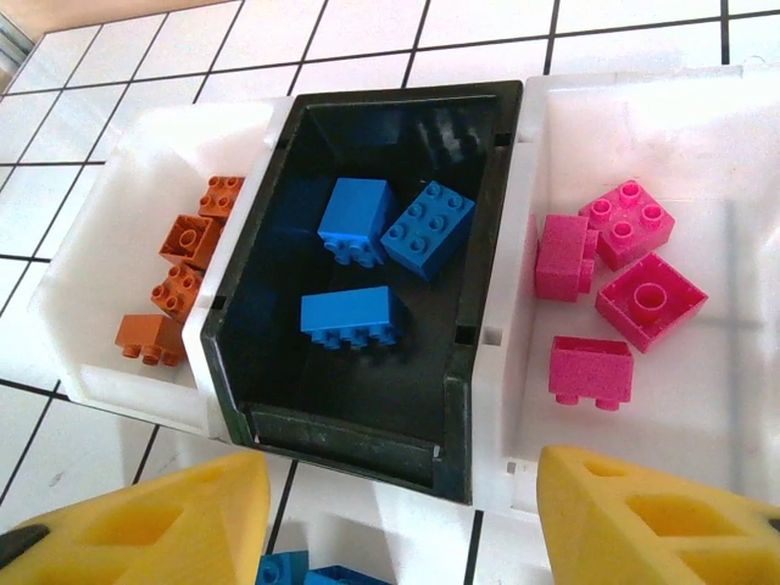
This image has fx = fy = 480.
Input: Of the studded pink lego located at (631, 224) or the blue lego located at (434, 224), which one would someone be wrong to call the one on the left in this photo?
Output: the studded pink lego
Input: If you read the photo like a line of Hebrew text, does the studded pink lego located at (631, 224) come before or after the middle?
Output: before
